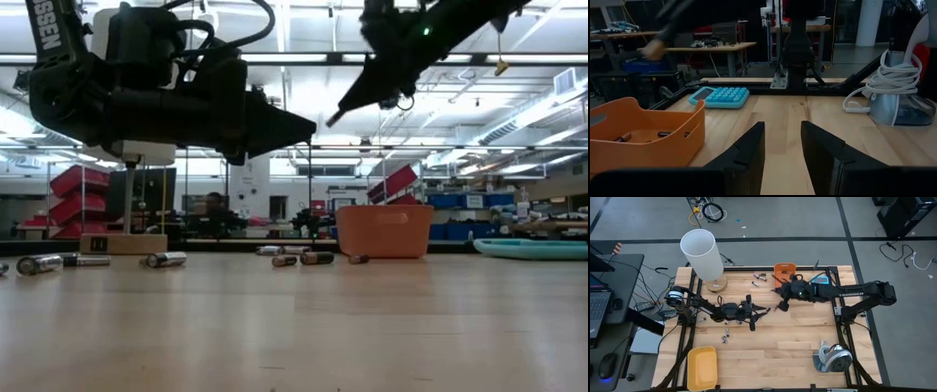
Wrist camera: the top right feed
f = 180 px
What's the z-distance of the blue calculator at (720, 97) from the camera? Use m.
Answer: Approx. 0.483 m.
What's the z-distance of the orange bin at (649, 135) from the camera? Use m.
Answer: Approx. 0.364 m.
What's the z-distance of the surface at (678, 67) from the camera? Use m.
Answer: Approx. 3.178 m.
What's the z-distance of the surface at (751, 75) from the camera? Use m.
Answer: Approx. 3.356 m.
